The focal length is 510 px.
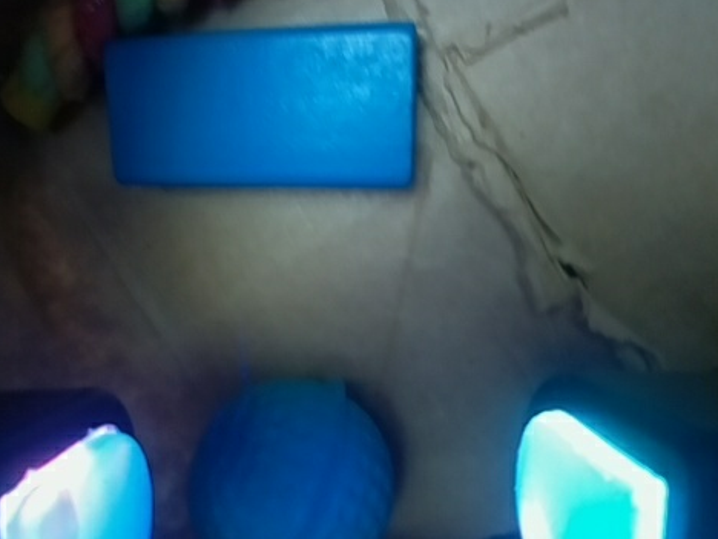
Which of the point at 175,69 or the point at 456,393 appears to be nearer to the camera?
the point at 175,69

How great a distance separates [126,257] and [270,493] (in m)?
0.065

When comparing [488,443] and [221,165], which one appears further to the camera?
[488,443]

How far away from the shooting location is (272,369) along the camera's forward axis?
120 millimetres

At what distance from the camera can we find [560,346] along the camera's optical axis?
0.113 metres

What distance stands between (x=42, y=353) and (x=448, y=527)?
10.2 cm

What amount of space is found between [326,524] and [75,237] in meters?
0.086

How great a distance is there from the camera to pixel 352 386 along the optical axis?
0.119 meters

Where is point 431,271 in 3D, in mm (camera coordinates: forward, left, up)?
(112, -16, 0)

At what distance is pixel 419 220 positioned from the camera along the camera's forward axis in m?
0.110

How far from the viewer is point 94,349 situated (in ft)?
0.384

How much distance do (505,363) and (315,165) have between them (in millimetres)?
60

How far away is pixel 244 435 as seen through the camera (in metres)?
0.097

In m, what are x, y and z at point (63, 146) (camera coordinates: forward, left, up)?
(0.112, 0.070, 0.029)

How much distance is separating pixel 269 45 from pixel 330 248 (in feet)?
0.145

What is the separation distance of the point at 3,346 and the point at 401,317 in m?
0.085

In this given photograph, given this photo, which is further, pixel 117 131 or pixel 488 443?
pixel 488 443

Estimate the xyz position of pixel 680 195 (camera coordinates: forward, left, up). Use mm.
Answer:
(105, -66, 15)

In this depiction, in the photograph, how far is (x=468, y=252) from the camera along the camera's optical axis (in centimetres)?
11.0

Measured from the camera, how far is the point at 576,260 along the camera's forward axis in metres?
0.109

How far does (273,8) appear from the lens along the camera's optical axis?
0.103 m
